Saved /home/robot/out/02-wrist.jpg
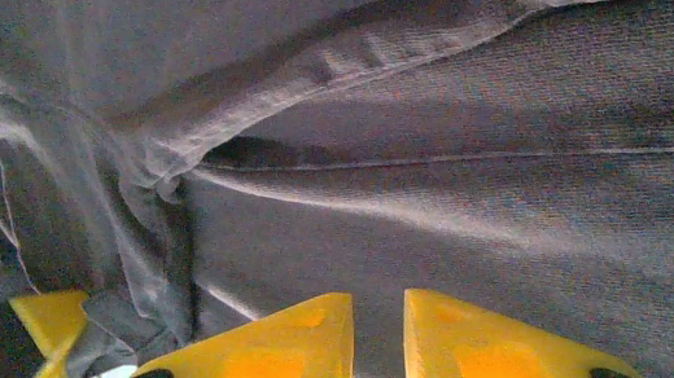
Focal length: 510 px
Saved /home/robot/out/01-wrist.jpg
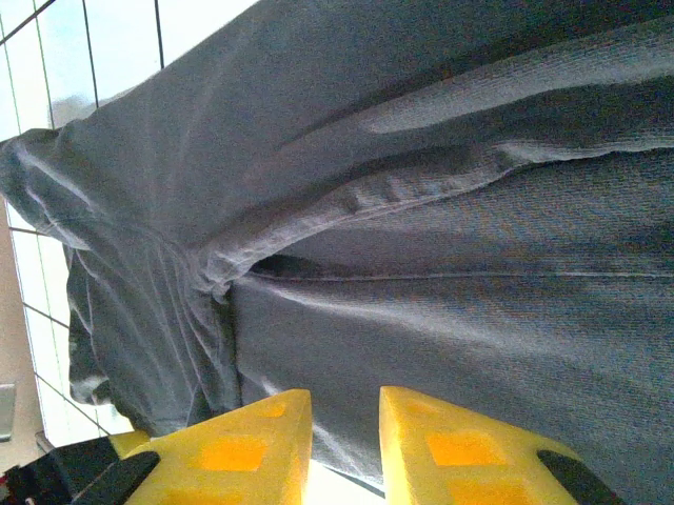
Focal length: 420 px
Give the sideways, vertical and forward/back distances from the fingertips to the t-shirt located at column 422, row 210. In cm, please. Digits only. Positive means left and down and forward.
[-2.9, -2.0, +7.6]

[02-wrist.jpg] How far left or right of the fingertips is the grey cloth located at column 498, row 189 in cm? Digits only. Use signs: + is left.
-3.2

